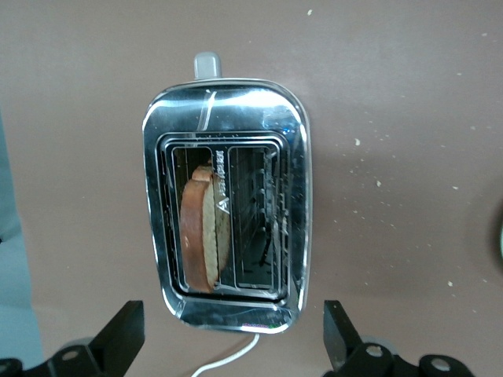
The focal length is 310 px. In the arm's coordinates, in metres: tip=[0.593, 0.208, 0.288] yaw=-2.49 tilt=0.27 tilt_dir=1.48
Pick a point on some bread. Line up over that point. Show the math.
Bread: at (205, 224)
Where the gripper would land: (266, 222)
Gap right in the picture: about -0.044 m
Gap up in the picture: about 0.013 m
Picture right, in the arm's axes = (cos(yaw), sin(yaw)) = (cos(-2.49), sin(-2.49)) = (-0.795, -0.606)
Picture up, in the arm's axes = (-sin(yaw), cos(yaw)) = (0.606, -0.795)
Move = gap right * picture right + gap up * picture up = -0.044 * (-0.795, -0.606) + 0.013 * (0.606, -0.795) = (0.043, 0.016) m
Target = tip + move = (0.593, 0.208) + (0.043, 0.016) = (0.636, 0.224) m
Length of the move = sqrt(0.043^2 + 0.016^2) = 0.046 m
Lined up before the move (within 0.02 m)? 0.046 >= 0.02, so no
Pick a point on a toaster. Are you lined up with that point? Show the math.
Toaster: at (228, 144)
Where the gripper would land: (266, 222)
Gap right in the picture: about -0.032 m
Gap up in the picture: about 0.071 m
Picture right, in the arm's axes = (cos(yaw), sin(yaw)) = (cos(-2.49), sin(-2.49)) = (-0.795, -0.606)
Picture up, in the arm's axes = (-sin(yaw), cos(yaw)) = (0.606, -0.795)
Move = gap right * picture right + gap up * picture up = -0.032 * (-0.795, -0.606) + 0.071 * (0.606, -0.795) = (0.068, -0.037) m
Target = tip + move = (0.593, 0.208) + (0.068, -0.037) = (0.661, 0.171) m
Length of the move = sqrt(0.068^2 + (-0.037)^2) = 0.077 m
Lined up (within 0.02 m)? 0.077 >= 0.02, so no
